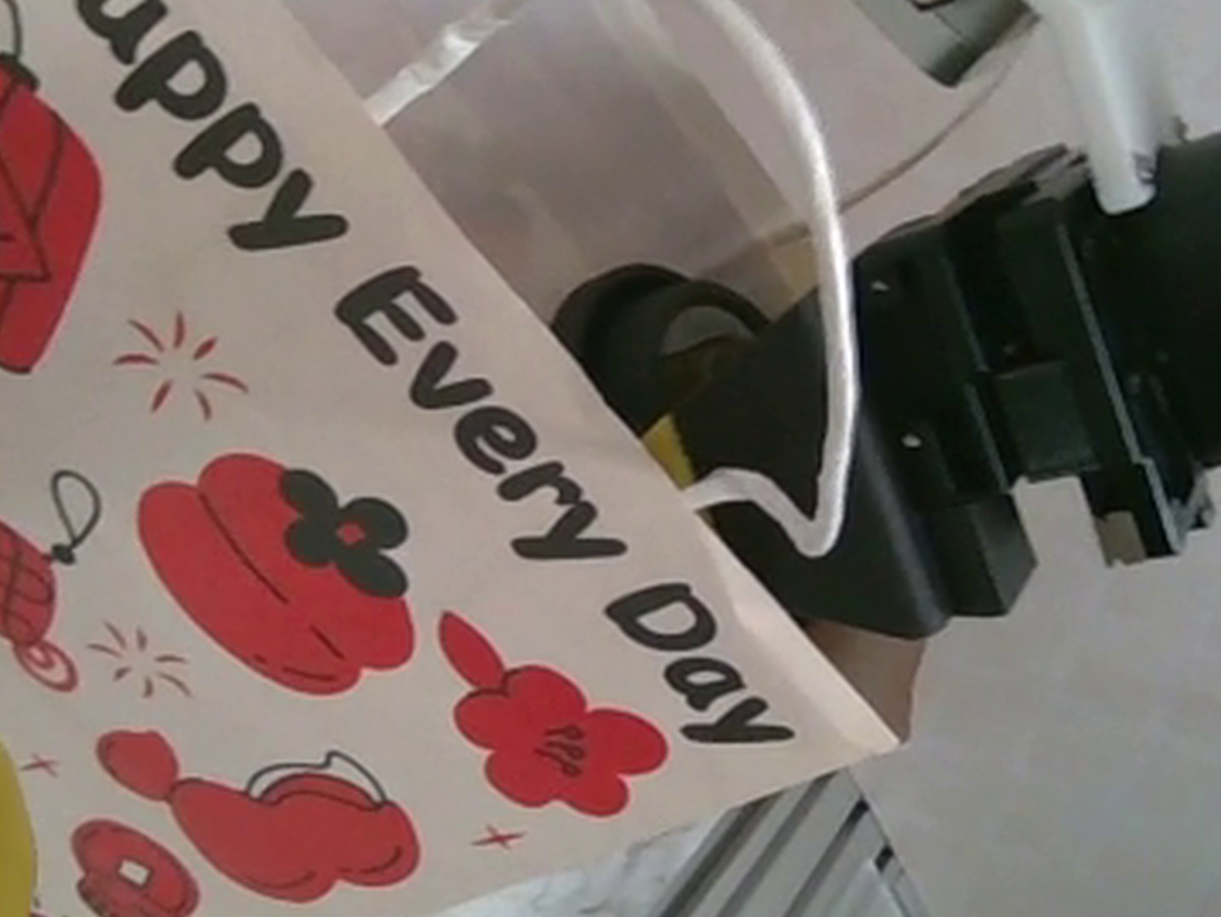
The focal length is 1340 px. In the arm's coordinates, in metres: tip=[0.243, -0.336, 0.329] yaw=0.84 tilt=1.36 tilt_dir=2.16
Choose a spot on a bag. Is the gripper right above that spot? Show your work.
Bag: at (104, 424)
Spot straight below the gripper: left of the picture
Error right in the picture: about 0.006 m
Error up in the picture: about 0.117 m
Picture right, in the arm's axes = (cos(yaw), sin(yaw)) = (cos(0.84), sin(0.84)) = (0.667, 0.745)
Picture up, in the arm's axes = (-sin(yaw), cos(yaw)) = (-0.745, 0.667)
Move = error right * picture right + error up * picture up = 0.006 * (0.667, 0.745) + 0.117 * (-0.745, 0.667) = (-0.083, 0.083) m
New position = tip + move = (0.243, -0.336) + (-0.083, 0.083) = (0.160, -0.253) m
Length of the move = sqrt((-0.083)^2 + 0.083^2) = 0.117 m
Lined up (within 0.02 m)? 0.117 >= 0.02, so no
